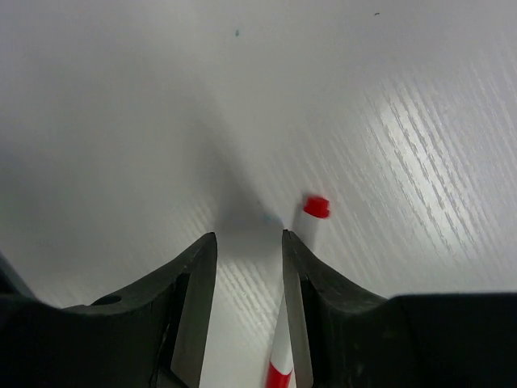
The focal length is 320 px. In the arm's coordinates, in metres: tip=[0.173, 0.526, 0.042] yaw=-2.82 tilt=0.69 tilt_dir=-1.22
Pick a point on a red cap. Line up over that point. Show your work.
Red cap: at (317, 205)
Going straight down, the gripper lands at: (249, 233)
Error right in the picture ≈ 0.031 m
Error up in the picture ≈ 0.015 m
Picture right, in the arm's axes = (cos(yaw), sin(yaw)) = (cos(-2.82), sin(-2.82)) = (-0.949, -0.316)
Picture up, in the arm's axes = (-sin(yaw), cos(yaw)) = (0.316, -0.949)
Move = error right × picture right + error up × picture up = 0.031 × (-0.949, -0.316) + 0.015 × (0.316, -0.949) = (-0.025, -0.024) m
Target = tip + move = (0.173, 0.526) + (-0.025, -0.024) = (0.148, 0.502) m
Distance to move = √((-0.025)² + (-0.024)²) = 0.035 m
Already lined up (within 0.02 m)? 0.035 ≥ 0.02, so no
